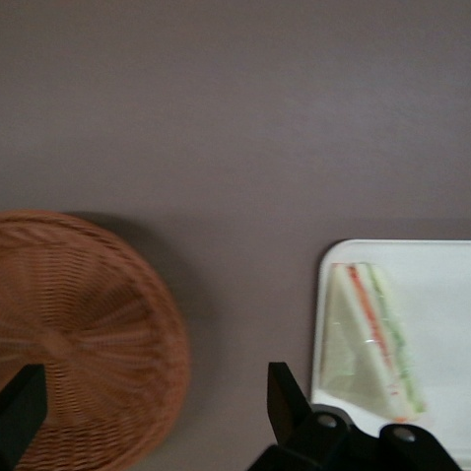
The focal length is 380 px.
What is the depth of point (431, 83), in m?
0.360
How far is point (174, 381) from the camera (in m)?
0.377
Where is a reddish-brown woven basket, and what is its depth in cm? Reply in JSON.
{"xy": [26, 286], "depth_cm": 40.6}
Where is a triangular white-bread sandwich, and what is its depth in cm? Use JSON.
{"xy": [365, 371], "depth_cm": 41.8}
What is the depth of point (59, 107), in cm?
38.0
